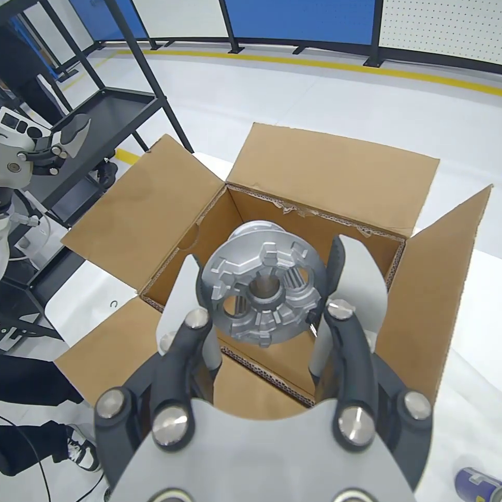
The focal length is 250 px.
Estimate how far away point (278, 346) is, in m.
0.42
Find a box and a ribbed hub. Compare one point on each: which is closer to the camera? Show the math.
Box: pixel (344, 177), depth ≈ 35.6 cm
Ribbed hub: pixel (261, 292), depth ≈ 10.9 cm
Compare the depths: 10.9 < 35.6
Closer: ribbed hub
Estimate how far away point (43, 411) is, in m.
1.06
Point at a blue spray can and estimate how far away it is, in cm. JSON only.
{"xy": [490, 493], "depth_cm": 24.2}
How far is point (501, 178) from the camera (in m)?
1.20
